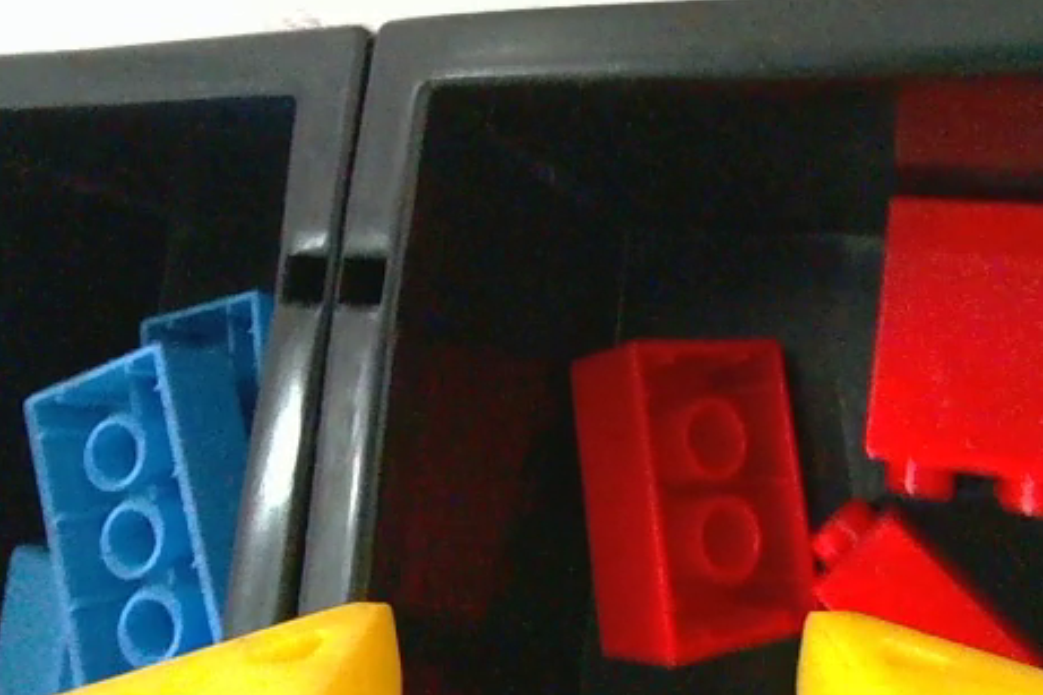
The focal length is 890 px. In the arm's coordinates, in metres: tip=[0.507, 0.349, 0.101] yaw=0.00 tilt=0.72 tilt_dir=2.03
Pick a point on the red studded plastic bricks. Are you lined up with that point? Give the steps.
Red studded plastic bricks: at (688, 496)
Spot straight below the gripper: (712, 604)
Gap right in the image: about -0.003 m
Gap up in the image: about 0.017 m
Image right, in the arm's axes = (cos(yaw), sin(yaw)) = (cos(0.00), sin(0.00)) = (1.000, 0.000)
Image up, in the arm's axes = (-sin(yaw), cos(yaw)) = (0.000, 1.000)
Move = gap right * image right + gap up * image up = -0.003 * (1.000, 0.000) + 0.017 * (0.000, 1.000) = (-0.003, 0.017) m
New position = tip + move = (0.507, 0.349) + (-0.003, 0.017) = (0.504, 0.366) m
Length of the move = sqrt((-0.003)^2 + 0.017^2) = 0.017 m
Lined up (within 0.02 m)? 0.017 < 0.02, so yes
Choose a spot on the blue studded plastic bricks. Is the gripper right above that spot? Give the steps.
Blue studded plastic bricks: at (132, 530)
Spot straight below the gripper: (712, 604)
Gap right in the image: about -0.103 m
Gap up in the image: about 0.010 m
Image right, in the arm's axes = (cos(yaw), sin(yaw)) = (cos(0.00), sin(0.00)) = (1.000, 0.000)
Image up, in the arm's axes = (-sin(yaw), cos(yaw)) = (0.000, 1.000)
Move = gap right * image right + gap up * image up = -0.103 * (1.000, 0.000) + 0.010 * (0.000, 1.000) = (-0.103, 0.010) m
New position = tip + move = (0.507, 0.349) + (-0.103, 0.010) = (0.404, 0.359) m
Length of the move = sqrt((-0.103)^2 + 0.010^2) = 0.103 m
Lined up (within 0.02 m)? 0.103 >= 0.02, so no
